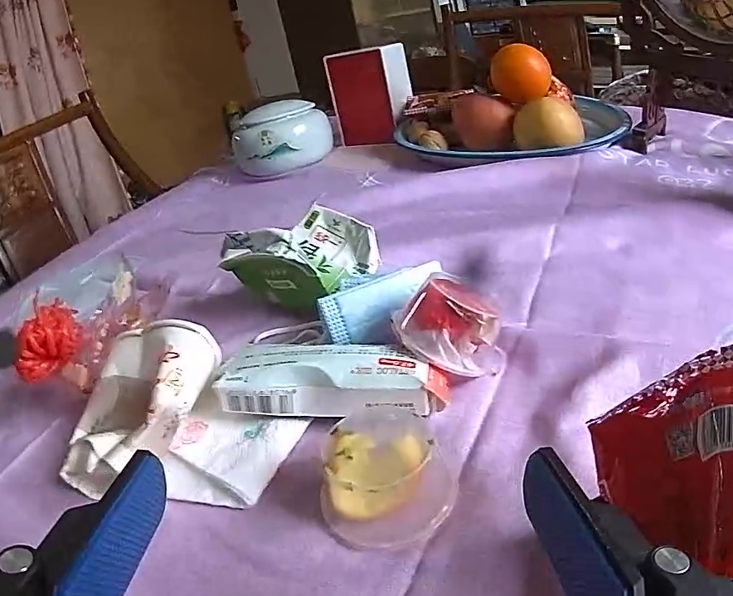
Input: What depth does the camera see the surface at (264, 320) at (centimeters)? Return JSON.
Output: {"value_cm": 33.7}
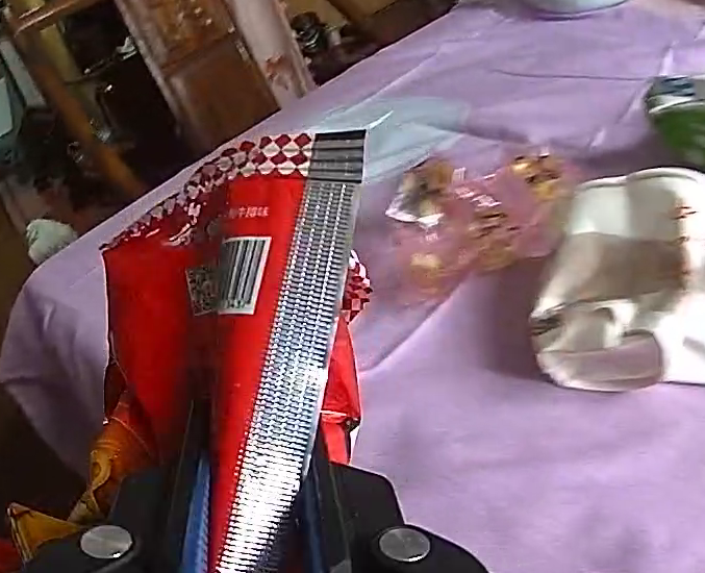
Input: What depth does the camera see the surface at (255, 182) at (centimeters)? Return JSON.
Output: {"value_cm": 11.8}
